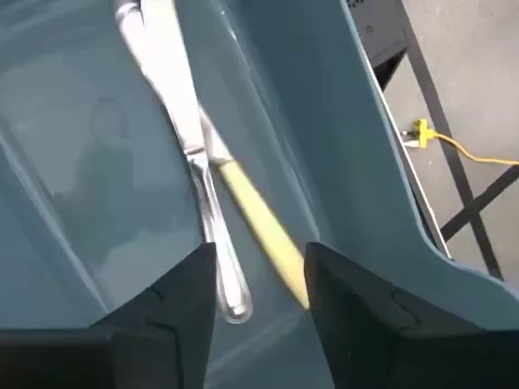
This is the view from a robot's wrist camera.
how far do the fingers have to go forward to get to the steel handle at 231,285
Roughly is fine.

approximately 9 cm

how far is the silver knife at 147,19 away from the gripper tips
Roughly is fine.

approximately 15 cm

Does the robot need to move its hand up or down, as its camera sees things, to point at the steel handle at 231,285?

down

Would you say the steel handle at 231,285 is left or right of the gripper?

left

